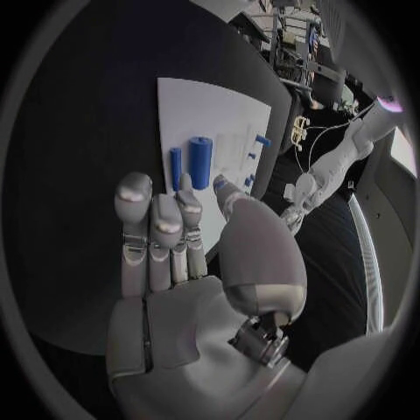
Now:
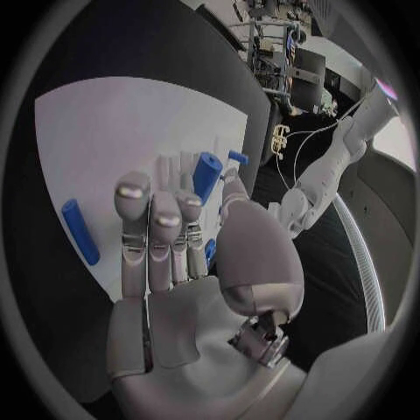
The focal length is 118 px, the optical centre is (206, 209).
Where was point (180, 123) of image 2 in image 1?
[231, 111]
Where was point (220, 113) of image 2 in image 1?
[252, 106]
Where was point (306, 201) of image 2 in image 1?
[315, 184]
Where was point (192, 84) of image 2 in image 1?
[239, 87]
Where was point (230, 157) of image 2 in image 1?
[256, 139]
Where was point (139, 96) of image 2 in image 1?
[215, 92]
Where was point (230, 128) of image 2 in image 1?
[258, 117]
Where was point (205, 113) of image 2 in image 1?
[244, 106]
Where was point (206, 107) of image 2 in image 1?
[245, 102]
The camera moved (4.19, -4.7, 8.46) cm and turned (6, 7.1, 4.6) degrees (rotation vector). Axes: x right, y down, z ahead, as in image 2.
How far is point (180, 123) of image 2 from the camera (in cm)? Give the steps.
Same point in image 1: (231, 111)
Lens distortion: too large to triangulate
Depth by eye ≈ 12.3 cm
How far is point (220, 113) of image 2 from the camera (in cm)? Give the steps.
Same point in image 1: (252, 106)
Lens distortion: too large to triangulate
Depth by eye ≈ 17.5 cm
